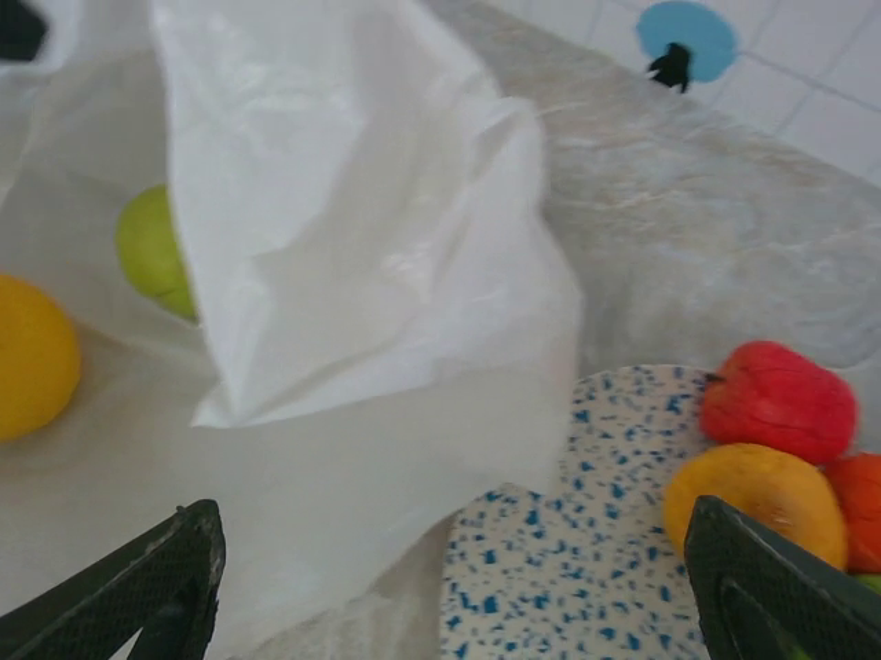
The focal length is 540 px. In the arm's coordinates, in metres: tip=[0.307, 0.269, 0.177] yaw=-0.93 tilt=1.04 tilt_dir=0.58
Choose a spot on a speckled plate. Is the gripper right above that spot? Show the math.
Speckled plate: pixel (578, 550)
Where the gripper would land: (421, 620)
Error right in the picture ≈ 0.072 m
Error up in the picture ≈ 0.028 m
Picture right, in the arm's axes = (cos(yaw), sin(yaw)) = (cos(-0.93), sin(-0.93)) = (0.598, -0.802)
Picture up, in the arm's axes = (-sin(yaw), cos(yaw)) = (0.802, 0.598)
Move = error right × picture right + error up × picture up = 0.072 × (0.598, -0.802) + 0.028 × (0.802, 0.598) = (0.066, -0.041) m
Goal = tip + move = (0.307, 0.269) + (0.066, -0.041) = (0.373, 0.228) m
Distance to move = √(0.066² + (-0.041)²) = 0.078 m
Lined up (within 0.02 m)? 0.078 ≥ 0.02, so no
